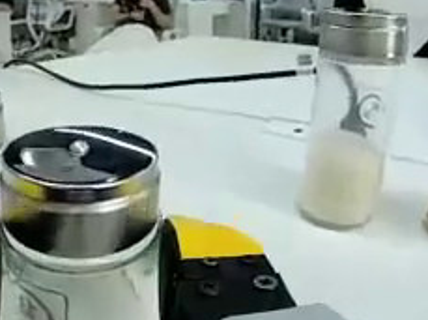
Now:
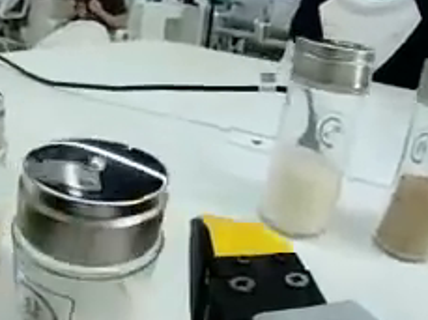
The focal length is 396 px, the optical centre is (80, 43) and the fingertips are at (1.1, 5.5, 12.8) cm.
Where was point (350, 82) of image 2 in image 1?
[383, 52]
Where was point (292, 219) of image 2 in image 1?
[333, 210]
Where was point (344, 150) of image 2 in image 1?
[386, 129]
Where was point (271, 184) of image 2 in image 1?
[309, 173]
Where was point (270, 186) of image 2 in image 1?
[307, 175]
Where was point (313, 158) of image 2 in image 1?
[353, 141]
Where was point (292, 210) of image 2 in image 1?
[332, 200]
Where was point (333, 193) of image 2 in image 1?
[376, 178]
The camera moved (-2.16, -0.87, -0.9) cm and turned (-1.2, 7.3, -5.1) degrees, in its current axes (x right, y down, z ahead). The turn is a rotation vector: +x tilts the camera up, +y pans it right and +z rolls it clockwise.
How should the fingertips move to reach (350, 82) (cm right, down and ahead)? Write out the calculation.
Match in image 1: (383, 52)
Lens distortion: too large to triangulate
Estimated depth ≈ 18.4 cm
Right of the camera ≈ 15.2 cm
Down from the camera ≈ 2.2 cm
Offset = (right, down, depth) − fingertips = (15.2, 2.2, 18.4) − (1.1, 5.5, 12.8) = (14.1, -3.3, 5.6) cm
If I closed now, would that point be between the fingertips? no
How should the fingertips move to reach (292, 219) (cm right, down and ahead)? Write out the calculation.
Match in image 1: (333, 210)
Lens distortion: too large to triangulate
Estimated depth ≈ 20.2 cm
Right of the camera ≈ 13.1 cm
Down from the camera ≈ 11.0 cm
Offset = (right, down, depth) − fingertips = (13.1, 11.0, 20.2) − (1.1, 5.5, 12.8) = (12.0, 5.5, 7.4) cm
If I closed now, would that point be between the fingertips? no
